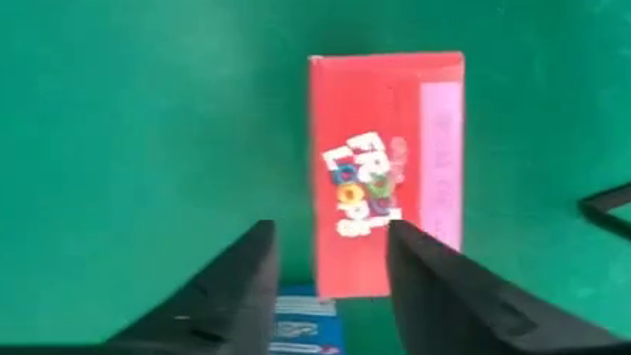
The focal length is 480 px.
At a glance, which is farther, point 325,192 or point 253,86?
point 253,86

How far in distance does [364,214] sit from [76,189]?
187 mm

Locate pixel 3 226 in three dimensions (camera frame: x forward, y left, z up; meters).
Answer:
(0.259, 0.171, -0.027)

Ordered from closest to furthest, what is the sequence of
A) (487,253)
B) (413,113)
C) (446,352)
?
(446,352), (413,113), (487,253)

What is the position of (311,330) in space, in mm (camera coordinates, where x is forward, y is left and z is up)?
(216, 2, -67)

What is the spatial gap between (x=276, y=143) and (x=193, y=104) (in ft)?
0.157

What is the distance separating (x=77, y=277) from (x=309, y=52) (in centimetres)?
17.7

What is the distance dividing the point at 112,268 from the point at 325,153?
0.184 metres

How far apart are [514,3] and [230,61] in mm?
149

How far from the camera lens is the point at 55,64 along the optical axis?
0.244 metres

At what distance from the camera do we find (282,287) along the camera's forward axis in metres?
0.264

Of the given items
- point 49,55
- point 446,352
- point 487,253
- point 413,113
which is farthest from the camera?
point 487,253

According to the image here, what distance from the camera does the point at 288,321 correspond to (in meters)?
0.222

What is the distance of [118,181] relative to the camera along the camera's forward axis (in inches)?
10.12

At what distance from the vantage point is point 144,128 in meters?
0.252

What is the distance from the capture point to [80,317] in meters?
0.271

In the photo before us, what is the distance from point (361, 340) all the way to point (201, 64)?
176 millimetres

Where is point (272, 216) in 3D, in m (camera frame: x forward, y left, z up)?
(0.264, 0.024, -0.021)

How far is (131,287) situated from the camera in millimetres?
268

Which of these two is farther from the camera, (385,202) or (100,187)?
(100,187)

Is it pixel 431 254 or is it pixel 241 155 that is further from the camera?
pixel 241 155

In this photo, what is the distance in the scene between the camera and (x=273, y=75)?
0.250 meters

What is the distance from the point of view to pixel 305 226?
266 mm
